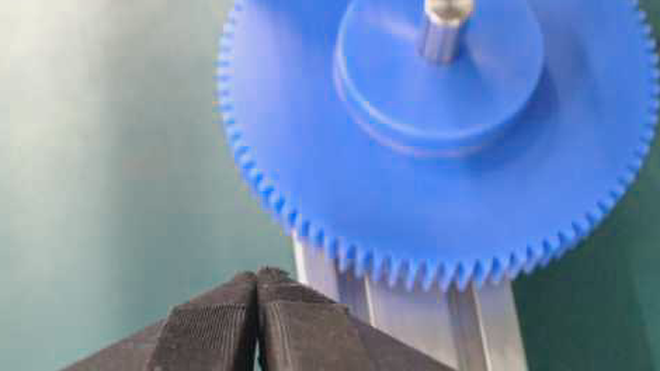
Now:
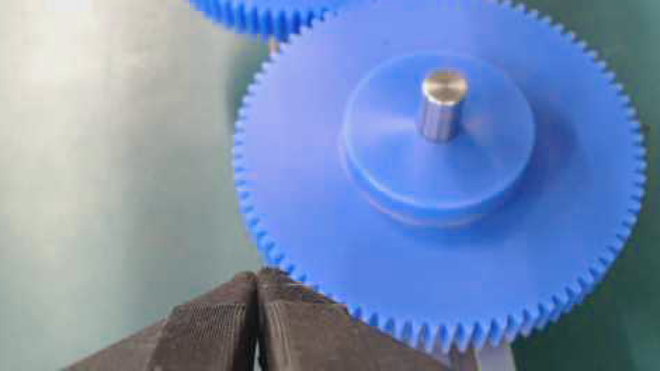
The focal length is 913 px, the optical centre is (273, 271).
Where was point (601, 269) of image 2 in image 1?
[610, 202]
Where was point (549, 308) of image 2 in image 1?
[554, 245]
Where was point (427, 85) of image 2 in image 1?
[430, 2]
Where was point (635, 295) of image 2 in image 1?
[640, 223]
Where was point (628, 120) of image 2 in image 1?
[643, 39]
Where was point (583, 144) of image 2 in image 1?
[595, 65]
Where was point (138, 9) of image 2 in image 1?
out of view
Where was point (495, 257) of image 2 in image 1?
[497, 190]
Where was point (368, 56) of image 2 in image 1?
out of view
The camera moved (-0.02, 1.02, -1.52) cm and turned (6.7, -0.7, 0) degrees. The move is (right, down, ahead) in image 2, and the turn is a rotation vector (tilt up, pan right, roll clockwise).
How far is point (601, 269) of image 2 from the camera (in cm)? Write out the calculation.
Same point in image 1: (610, 202)
Lens distortion: small
Without the rotation = (610, 202) rotated by (-6.7, 0.7, 0) degrees = (622, 309)
Shift in y = 309 - 269 = 40 px
Pixels from centre = 309 - 271 = 38 px
Depth = (focal length * move down - pixels from centre * move ahead) / shift = (913 * 1.02 - 38 * (-1.52)) / 40 = (931.26 - (-57.76)) / 40 = 989.02 / 40 = 24.7 cm
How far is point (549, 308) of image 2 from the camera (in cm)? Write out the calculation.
Same point in image 1: (554, 245)
Lens distortion: small
Without the rotation = (554, 245) rotated by (-6.7, 0.7, 0) degrees = (567, 352)
Shift in y = 352 - 308 = 44 px
Pixels from centre = 352 - 271 = 81 px
Depth = (focal length * move down - pixels from centre * move ahead) / shift = (913 * 1.02 - 81 * (-1.52)) / 44 = (931.26 - (-123.12)) / 44 = 1054.38 / 44 = 24.0 cm
